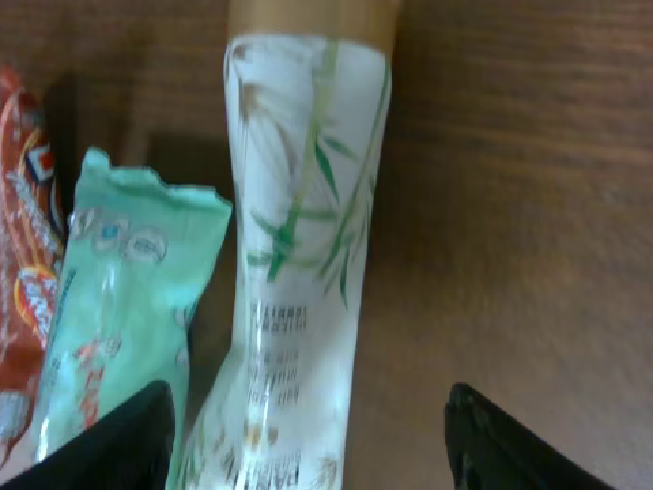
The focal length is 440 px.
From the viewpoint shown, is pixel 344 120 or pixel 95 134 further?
pixel 95 134

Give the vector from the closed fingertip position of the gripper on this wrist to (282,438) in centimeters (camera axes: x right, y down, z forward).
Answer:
(-0.8, 1.8, 2.5)

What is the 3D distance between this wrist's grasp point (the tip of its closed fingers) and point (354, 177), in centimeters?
5.9

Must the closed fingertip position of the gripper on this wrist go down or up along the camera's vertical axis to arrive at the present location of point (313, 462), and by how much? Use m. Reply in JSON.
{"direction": "down", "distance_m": 0.030}

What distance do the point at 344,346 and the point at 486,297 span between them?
0.153 feet

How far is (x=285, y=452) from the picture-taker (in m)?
0.121

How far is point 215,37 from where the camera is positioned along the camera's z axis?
17.5 centimetres

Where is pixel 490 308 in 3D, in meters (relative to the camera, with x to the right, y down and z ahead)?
(0.051, 0.020, 0.139)

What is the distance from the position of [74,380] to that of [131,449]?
88mm

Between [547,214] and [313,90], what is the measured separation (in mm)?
78

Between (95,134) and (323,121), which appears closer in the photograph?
(323,121)

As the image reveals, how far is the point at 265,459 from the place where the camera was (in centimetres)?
11.9

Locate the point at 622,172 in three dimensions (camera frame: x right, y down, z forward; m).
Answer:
(0.082, -0.020, 0.126)

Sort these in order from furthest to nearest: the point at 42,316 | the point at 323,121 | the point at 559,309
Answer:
1. the point at 42,316
2. the point at 559,309
3. the point at 323,121

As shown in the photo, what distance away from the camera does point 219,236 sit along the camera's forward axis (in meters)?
0.145

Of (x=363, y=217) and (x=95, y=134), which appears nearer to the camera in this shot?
(x=363, y=217)

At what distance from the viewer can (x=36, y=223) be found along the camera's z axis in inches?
7.39

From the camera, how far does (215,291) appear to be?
0.178 metres

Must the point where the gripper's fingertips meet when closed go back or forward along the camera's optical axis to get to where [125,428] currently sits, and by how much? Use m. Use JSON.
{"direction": "back", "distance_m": 0.024}

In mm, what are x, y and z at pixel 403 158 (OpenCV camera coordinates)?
(25, -29, 148)

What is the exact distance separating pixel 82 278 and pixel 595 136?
164mm

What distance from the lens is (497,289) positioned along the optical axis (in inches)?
5.45

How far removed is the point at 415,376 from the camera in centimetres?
14.9

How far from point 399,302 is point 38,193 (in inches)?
6.26

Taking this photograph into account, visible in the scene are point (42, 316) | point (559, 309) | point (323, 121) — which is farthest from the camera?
point (42, 316)

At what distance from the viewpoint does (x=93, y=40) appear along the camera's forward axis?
201 mm

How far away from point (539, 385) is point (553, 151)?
7.0 cm
